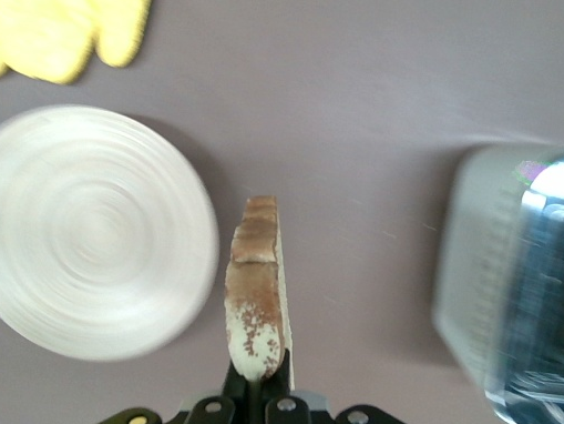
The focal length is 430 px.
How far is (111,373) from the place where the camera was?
22.84 inches

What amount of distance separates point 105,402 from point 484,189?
1.809 ft

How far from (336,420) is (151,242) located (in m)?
0.45

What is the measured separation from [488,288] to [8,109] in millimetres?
569

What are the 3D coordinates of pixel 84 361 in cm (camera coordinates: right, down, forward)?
(-26.7, 20.2, 57.9)

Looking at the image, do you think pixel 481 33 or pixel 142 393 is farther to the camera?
pixel 142 393

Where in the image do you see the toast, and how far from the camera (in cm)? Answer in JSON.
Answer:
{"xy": [255, 293], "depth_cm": 13.1}

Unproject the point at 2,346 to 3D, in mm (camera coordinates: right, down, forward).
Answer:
(-379, 183, 581)

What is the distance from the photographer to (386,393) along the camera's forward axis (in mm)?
557

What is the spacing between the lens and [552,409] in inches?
13.90

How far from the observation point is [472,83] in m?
0.48

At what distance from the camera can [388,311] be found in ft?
1.76

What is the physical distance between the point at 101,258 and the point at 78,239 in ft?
0.12

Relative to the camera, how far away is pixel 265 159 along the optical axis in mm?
515

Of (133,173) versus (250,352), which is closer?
(250,352)

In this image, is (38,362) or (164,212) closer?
(164,212)

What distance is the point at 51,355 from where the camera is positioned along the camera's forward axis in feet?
1.90

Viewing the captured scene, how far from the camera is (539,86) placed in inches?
18.87
